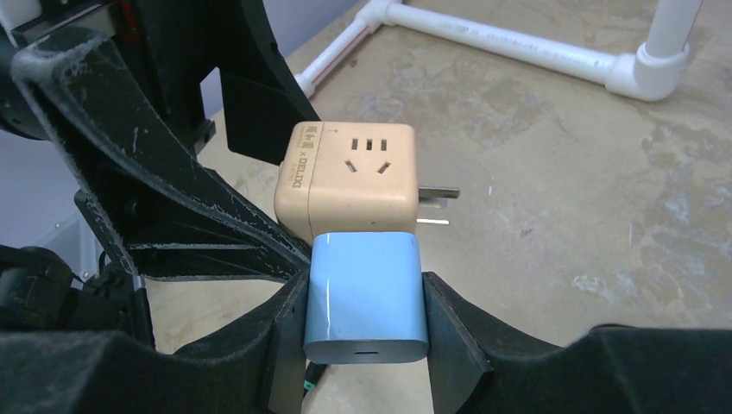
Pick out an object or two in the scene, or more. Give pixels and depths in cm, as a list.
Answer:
- light blue plug [368, 297]: 12.6 cm

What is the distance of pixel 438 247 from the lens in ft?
1.11

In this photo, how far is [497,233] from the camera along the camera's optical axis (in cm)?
32.3

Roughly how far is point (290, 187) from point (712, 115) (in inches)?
13.87

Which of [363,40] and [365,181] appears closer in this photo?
[365,181]

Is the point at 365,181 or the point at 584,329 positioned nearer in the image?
the point at 365,181

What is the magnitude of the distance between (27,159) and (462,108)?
0.62m

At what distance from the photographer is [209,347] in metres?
0.07

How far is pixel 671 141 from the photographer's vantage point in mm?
303

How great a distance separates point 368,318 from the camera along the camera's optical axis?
4.76 inches

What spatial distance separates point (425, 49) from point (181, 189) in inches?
16.87

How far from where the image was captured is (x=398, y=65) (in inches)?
19.04

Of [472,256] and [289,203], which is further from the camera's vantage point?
[472,256]

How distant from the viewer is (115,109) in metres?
0.10

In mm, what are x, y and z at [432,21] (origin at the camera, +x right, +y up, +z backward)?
(74, 236, -460)

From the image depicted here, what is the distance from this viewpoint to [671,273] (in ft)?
0.85

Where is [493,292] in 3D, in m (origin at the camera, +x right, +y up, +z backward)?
(0.096, -0.065, -0.299)

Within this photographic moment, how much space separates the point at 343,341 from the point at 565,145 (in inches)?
12.00
